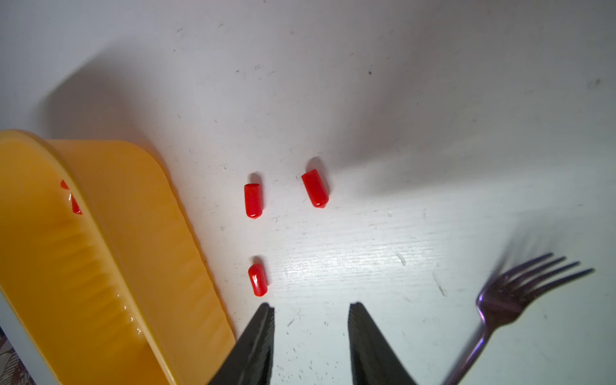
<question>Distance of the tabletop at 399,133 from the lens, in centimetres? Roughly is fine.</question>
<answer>The depth is 12 centimetres.</answer>
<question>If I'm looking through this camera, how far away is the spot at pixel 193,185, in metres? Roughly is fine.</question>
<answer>That's 0.18 metres.</answer>
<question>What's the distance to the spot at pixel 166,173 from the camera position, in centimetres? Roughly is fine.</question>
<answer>The depth is 18 centimetres.</answer>
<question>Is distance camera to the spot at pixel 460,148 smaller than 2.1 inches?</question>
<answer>no</answer>
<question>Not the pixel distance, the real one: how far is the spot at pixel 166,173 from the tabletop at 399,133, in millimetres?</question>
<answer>Looks like 182 millimetres.</answer>
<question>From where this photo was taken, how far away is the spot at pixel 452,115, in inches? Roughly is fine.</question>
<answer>Depth: 5 inches.</answer>
